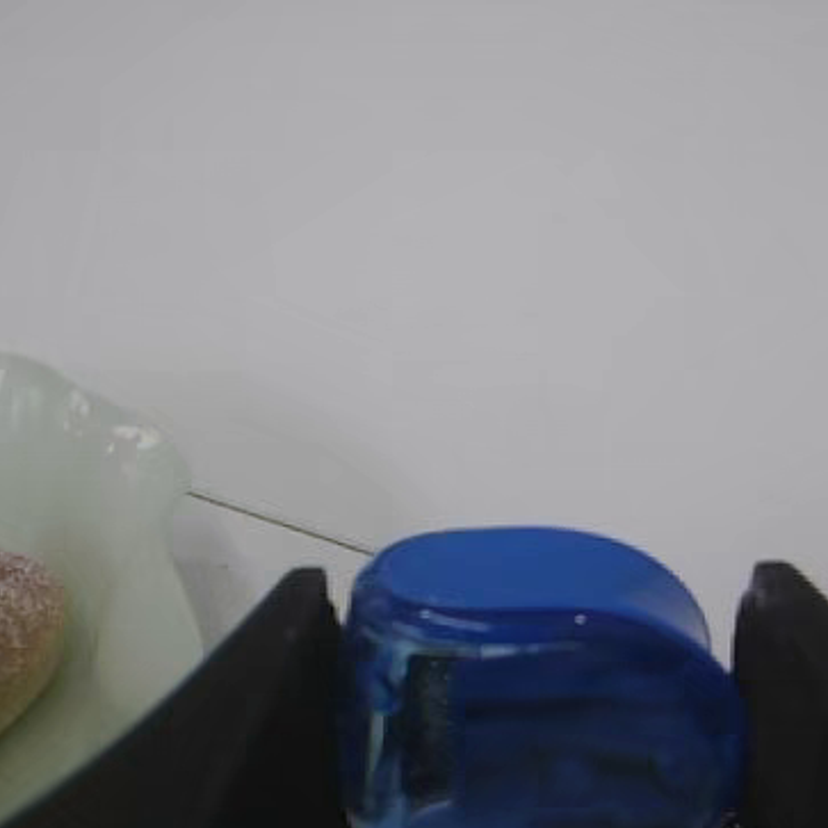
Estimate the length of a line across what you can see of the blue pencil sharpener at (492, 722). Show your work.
Real size ≈ 3.9 cm
Edges: (343, 730), (740, 711)
Size in the image = √((740 - 343)² + (730 - 711)²) = 397 px
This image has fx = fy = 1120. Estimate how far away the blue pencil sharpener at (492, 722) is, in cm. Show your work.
Distance from the camera = focal length · real size / size in the image = 1120 · 3.9 / 397 = 11.0 cm
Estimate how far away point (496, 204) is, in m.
0.483
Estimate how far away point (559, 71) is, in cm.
57.3
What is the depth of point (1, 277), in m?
0.461
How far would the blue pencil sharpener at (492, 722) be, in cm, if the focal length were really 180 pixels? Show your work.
Distance from the camera = focal length · real size / size in the image = 180 · 3.9 / 397 = 1.8 cm
